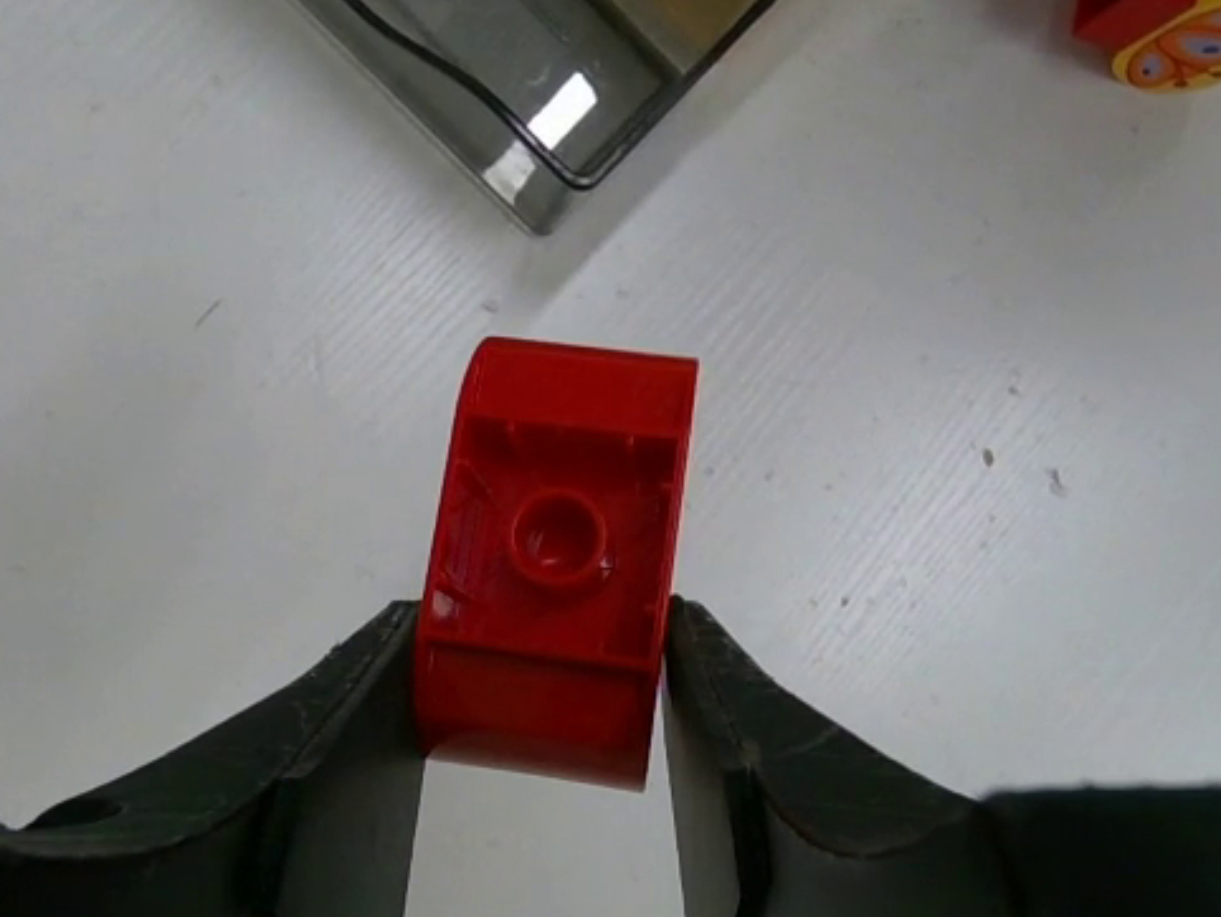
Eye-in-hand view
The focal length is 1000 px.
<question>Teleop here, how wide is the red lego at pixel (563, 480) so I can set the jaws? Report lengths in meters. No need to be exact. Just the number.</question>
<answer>0.03</answer>
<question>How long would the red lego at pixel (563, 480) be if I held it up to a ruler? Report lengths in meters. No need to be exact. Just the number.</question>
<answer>0.06</answer>
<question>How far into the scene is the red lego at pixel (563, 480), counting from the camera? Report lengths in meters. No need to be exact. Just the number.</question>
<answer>0.14</answer>
